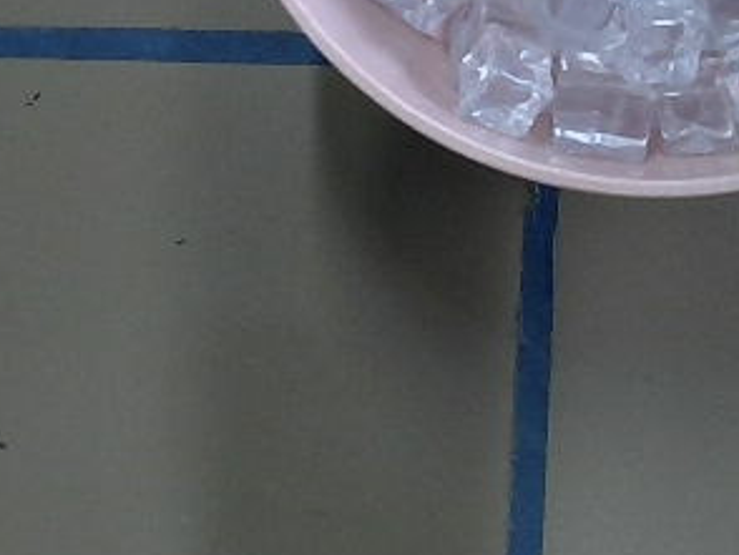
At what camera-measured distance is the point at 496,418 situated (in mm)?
344

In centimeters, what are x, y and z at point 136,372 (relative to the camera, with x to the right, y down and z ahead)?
(-7.1, 2.9, 36.7)

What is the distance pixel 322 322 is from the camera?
1.166ft

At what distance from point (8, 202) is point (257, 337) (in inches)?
3.58

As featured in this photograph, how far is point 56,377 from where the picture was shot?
37.3 centimetres

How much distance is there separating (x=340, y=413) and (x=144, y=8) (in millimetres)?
140

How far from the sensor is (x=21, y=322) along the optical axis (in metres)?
0.375

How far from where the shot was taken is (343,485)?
354 millimetres

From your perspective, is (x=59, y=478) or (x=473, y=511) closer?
(x=473, y=511)

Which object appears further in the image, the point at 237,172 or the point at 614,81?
the point at 237,172

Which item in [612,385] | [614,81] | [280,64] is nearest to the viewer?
[614,81]

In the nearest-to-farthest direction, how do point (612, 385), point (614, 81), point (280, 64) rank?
point (614, 81) → point (612, 385) → point (280, 64)

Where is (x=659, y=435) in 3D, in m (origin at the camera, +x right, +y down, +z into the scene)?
(0.085, 0.046, 0.334)

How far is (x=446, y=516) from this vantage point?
1.138 ft

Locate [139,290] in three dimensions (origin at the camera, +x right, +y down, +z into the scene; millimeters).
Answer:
(-70, 4, 368)

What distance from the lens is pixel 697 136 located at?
0.284 metres

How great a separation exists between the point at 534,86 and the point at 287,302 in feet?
0.366

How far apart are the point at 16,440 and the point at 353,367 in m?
0.109

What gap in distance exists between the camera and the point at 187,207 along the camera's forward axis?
0.365 m

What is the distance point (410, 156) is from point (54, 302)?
0.121 metres

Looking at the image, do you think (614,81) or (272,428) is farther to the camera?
(272,428)

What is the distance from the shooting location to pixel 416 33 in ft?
0.975
